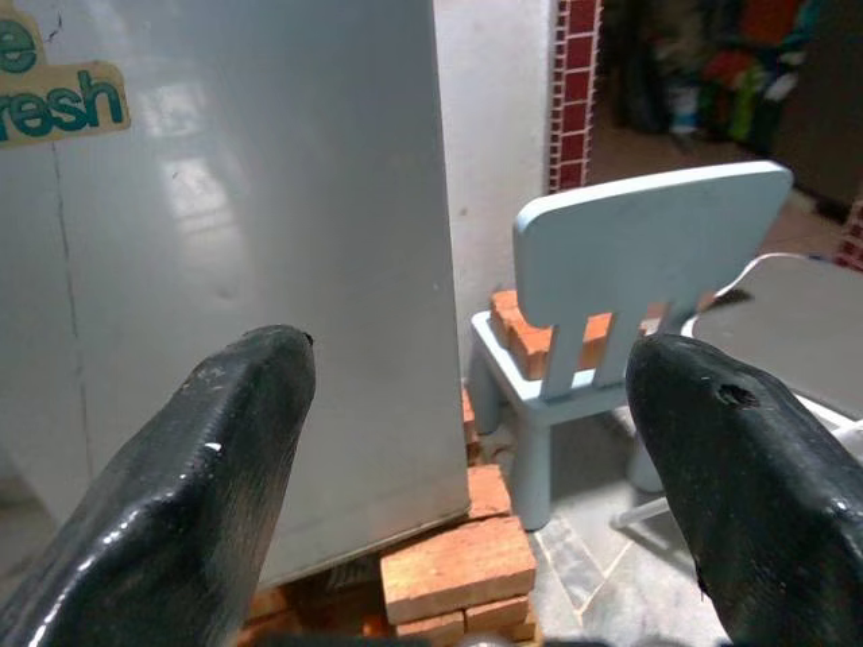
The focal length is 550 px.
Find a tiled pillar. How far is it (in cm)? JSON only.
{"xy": [576, 26], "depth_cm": 81.9}
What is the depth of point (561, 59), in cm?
84.2
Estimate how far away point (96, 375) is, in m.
0.50
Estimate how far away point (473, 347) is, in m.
1.06
